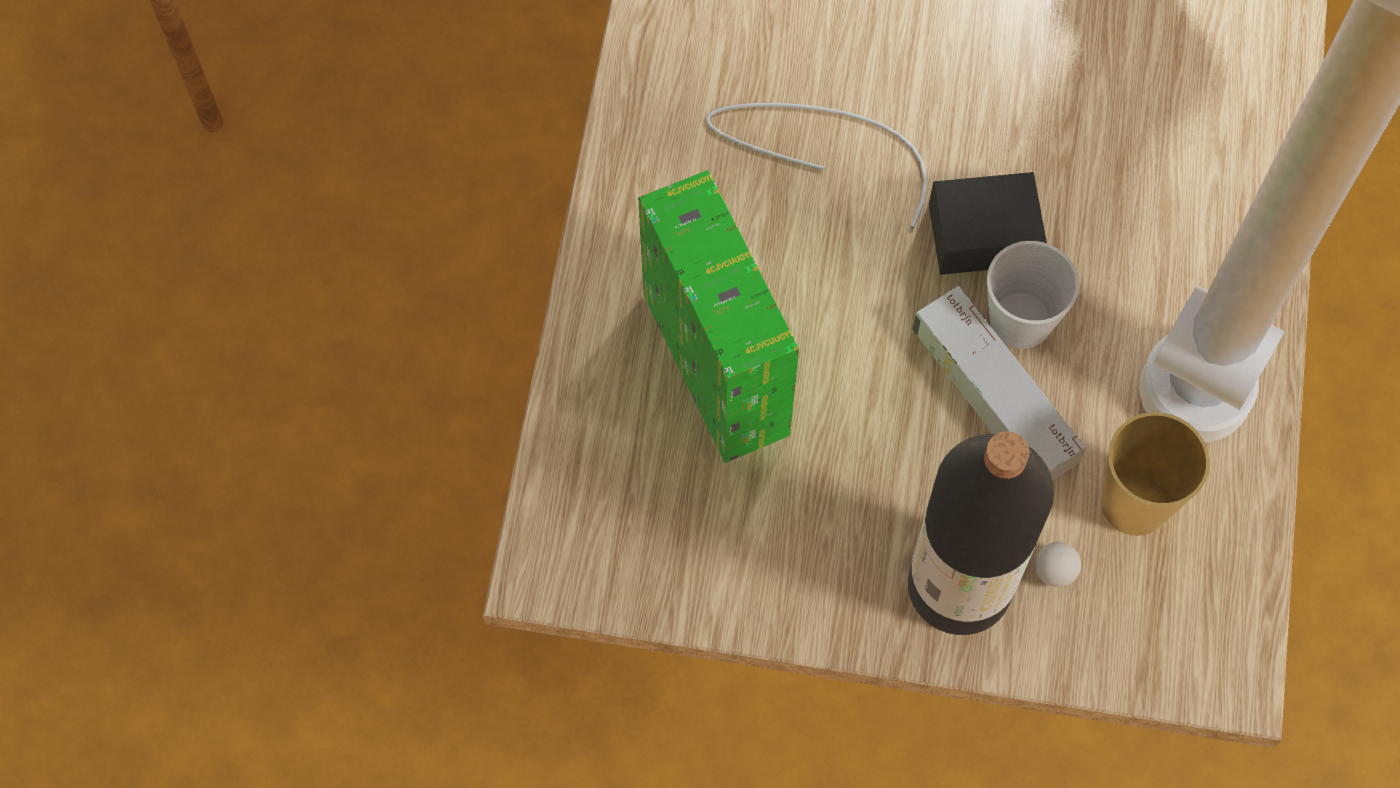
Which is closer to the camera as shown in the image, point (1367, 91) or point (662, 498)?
point (1367, 91)

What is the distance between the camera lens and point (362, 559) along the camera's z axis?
262.8cm

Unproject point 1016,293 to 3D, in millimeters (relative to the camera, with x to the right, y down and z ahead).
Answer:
(279, -89, 1943)

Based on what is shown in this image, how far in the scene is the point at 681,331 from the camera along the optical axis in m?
1.83

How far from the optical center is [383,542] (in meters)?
2.64

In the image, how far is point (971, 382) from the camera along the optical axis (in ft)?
6.15

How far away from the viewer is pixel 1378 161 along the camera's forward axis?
2.83 m

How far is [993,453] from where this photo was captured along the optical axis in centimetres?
155.6

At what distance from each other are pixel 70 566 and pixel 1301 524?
1.48 meters

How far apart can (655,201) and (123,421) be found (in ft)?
3.80

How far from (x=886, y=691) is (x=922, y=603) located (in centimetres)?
78.1

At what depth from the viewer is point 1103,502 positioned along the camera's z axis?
72.91 inches

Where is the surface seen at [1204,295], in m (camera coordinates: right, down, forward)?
(0.414, -0.081, 1.808)

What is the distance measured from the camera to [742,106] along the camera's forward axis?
2.02 m

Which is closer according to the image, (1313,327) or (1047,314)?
(1047,314)

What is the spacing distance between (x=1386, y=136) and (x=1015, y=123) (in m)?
1.03

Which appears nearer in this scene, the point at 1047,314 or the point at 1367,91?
the point at 1367,91
